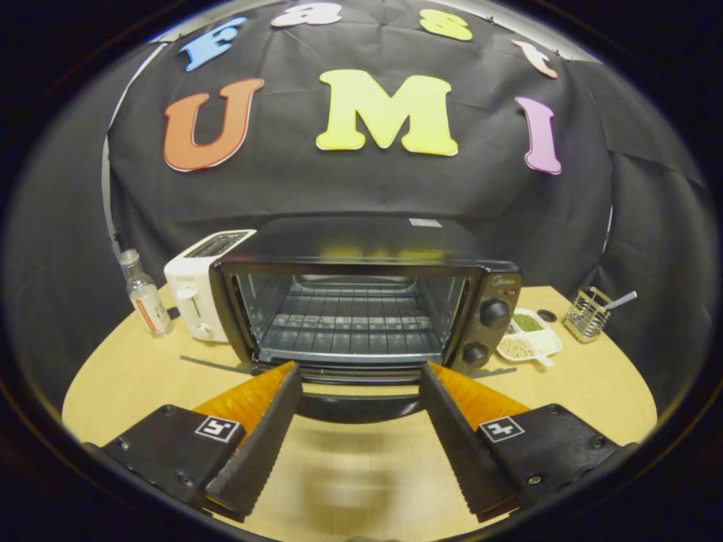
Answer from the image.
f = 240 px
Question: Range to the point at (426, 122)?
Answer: 49.1 cm from the camera.

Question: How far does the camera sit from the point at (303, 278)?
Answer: Looks like 47.6 cm.

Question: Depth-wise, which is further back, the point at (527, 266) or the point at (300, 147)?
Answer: The point at (527, 266).

